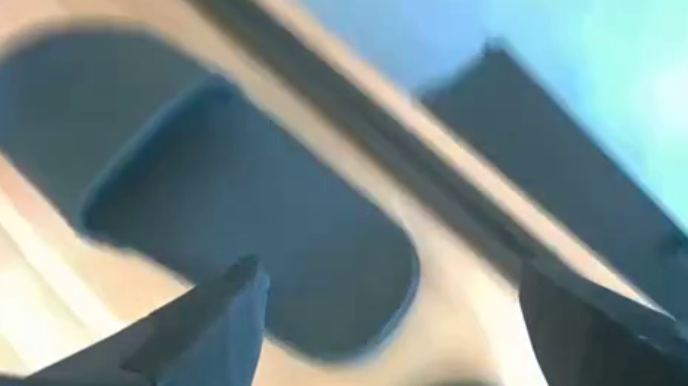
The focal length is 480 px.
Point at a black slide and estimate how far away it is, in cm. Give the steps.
Pixel: (166, 166)
Edge pixels: (151, 257), (250, 105)
Size in pixels = √((250 − 151)² + (257 − 105)²) = 181 px
True size ≈ 8.5 cm
Distance = focal length × true size ÷ size in pixels = 480 × 8.5 ÷ 181 = 22.5 cm
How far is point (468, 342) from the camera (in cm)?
23.4
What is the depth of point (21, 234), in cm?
25.0
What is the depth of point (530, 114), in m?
0.59
